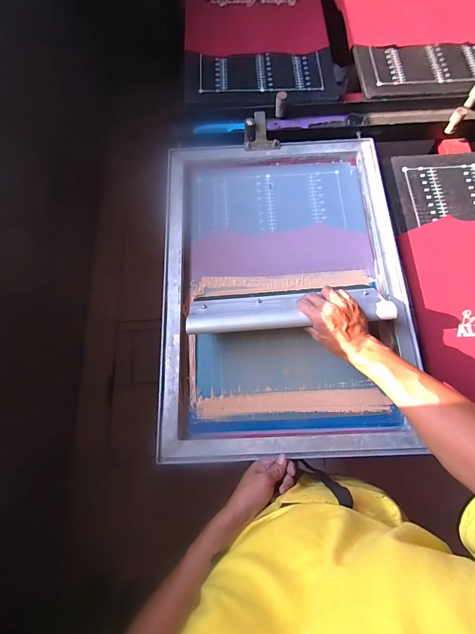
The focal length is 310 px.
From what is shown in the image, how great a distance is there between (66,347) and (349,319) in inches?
52.89

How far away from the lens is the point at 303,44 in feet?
2.775

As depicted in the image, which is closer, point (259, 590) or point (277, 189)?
point (259, 590)

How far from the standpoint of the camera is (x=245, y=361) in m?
0.585

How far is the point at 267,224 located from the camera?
2.236 feet

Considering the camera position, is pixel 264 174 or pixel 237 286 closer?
pixel 237 286

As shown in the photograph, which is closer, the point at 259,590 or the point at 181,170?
the point at 259,590

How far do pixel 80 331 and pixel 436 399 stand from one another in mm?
1541

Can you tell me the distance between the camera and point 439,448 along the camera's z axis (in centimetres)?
39.8

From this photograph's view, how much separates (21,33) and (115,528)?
1.808 m

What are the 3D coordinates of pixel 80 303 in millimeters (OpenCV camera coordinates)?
(-773, -65, 1546)

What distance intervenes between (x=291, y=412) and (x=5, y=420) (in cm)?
85.8

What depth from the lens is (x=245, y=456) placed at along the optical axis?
1.688 ft

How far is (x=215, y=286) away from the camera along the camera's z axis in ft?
2.103

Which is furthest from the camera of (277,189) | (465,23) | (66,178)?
(66,178)

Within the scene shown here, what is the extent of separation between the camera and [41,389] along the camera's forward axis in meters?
1.085

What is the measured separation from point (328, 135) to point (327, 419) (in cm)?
65.0

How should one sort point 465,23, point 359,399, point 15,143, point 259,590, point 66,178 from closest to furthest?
1. point 259,590
2. point 359,399
3. point 465,23
4. point 15,143
5. point 66,178

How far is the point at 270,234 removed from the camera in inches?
26.67

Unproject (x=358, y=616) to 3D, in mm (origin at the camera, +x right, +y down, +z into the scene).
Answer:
(87, 214, 225)

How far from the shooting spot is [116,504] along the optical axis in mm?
1251

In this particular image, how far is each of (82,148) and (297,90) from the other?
1.103m

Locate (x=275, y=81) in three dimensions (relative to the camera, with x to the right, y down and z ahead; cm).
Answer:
(9.9, -60.5, 80.6)
